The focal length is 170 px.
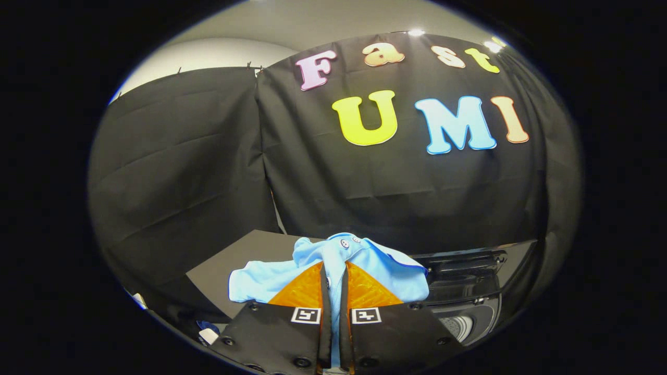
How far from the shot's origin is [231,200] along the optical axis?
2.677 ft

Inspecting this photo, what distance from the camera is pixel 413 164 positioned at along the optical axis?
73.3 cm

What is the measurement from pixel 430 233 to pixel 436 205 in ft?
0.565

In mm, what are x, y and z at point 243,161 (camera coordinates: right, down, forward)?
(-563, -224, 882)

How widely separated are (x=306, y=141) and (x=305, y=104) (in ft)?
0.877

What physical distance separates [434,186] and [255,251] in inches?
30.13

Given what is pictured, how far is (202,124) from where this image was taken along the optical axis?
0.648 meters

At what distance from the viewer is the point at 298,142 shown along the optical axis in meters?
0.922

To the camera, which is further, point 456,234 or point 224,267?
point 456,234

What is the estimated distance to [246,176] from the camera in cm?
89.9

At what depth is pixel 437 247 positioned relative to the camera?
0.764m

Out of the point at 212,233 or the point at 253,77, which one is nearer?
the point at 212,233

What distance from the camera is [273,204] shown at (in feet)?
3.391

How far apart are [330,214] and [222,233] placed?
635 mm

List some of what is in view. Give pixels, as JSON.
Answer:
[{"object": "light-blue shirt", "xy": [380, 265]}]

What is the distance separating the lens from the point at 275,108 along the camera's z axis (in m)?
0.903

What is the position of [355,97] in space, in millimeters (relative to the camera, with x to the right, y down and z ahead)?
(88, -601, 774)
